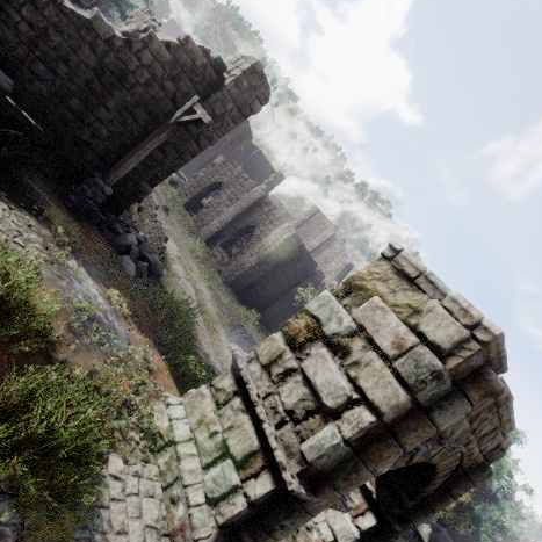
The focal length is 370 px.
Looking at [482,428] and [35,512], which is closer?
[35,512]

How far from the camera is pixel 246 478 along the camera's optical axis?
235 inches

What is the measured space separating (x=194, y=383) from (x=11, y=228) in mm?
5760

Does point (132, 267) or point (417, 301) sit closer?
point (417, 301)

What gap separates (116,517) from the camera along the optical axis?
520 centimetres

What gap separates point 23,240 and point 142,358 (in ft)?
11.3

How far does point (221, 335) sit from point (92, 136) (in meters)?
8.48

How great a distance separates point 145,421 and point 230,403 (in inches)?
66.4

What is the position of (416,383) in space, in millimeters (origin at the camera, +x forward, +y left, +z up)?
(5491, -2144, -1677)

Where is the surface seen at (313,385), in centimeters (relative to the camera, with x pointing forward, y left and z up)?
(627, -73, -197)

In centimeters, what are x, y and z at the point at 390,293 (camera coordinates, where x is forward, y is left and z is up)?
(666, -212, -41)

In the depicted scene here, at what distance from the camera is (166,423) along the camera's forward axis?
720 cm

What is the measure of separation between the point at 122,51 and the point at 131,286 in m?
6.52

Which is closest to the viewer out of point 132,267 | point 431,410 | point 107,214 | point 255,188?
point 431,410

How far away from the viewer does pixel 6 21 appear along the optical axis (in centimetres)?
914

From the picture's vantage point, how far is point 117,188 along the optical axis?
12.6m

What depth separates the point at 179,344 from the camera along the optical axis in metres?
10.6

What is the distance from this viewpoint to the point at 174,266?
16.1m

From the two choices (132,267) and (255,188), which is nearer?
(132,267)

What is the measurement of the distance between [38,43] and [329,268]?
39617 millimetres

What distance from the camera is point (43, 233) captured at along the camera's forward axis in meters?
8.10

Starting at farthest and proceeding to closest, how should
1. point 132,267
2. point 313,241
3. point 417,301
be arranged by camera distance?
point 313,241 → point 132,267 → point 417,301

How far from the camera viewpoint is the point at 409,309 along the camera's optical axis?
20.7 ft
